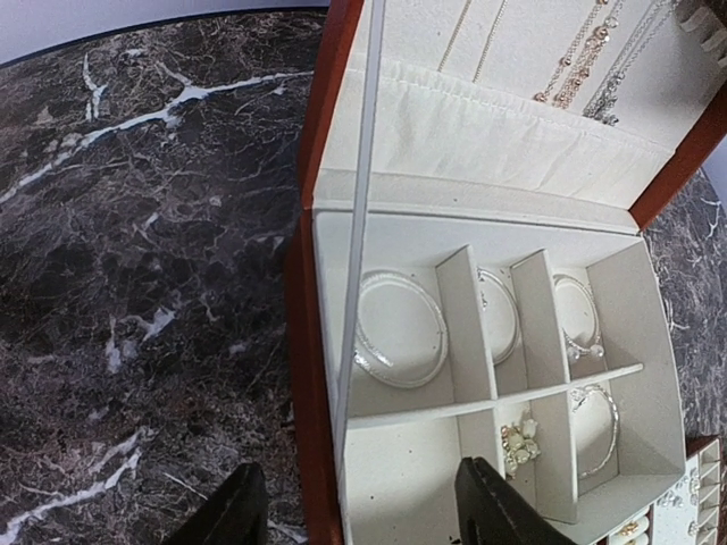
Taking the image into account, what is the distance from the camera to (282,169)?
22.0 cm

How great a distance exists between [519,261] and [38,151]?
309 millimetres

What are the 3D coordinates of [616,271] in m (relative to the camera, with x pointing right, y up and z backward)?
(0.187, 0.002, -0.235)

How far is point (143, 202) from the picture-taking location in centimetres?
18.9

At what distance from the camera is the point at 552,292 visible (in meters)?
0.201

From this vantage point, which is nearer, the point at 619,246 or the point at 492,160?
the point at 492,160

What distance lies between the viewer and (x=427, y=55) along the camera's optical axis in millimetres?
121

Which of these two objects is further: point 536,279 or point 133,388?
point 536,279

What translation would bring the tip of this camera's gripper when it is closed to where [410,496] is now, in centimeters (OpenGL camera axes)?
(2.7, -6.0, -8.4)

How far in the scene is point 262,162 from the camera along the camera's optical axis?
218 mm

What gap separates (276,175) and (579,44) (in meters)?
0.171

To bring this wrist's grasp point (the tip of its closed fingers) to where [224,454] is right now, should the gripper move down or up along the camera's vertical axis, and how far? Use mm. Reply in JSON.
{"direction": "down", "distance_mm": 30}

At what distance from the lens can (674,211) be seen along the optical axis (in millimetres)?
365

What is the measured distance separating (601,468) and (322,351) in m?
0.226

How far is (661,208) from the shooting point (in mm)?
202

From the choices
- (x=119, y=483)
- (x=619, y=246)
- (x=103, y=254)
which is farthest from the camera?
(x=619, y=246)

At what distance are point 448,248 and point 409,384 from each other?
73 millimetres

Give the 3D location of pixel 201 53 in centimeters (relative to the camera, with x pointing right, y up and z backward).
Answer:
(-10.9, 15.7, -23.3)

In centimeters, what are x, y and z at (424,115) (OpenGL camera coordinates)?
(2.7, 6.2, -14.2)

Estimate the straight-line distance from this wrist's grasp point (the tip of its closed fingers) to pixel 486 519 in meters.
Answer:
0.035

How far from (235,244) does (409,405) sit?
123 mm

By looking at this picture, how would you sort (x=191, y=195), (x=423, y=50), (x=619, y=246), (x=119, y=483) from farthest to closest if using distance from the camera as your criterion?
(x=619, y=246), (x=191, y=195), (x=119, y=483), (x=423, y=50)

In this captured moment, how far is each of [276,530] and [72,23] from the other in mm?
383

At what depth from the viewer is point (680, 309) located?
12.06 inches

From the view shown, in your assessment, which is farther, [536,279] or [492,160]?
[536,279]

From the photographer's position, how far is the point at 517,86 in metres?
0.136

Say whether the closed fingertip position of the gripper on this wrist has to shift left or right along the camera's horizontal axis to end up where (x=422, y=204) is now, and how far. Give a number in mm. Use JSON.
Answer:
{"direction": "right", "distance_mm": 27}
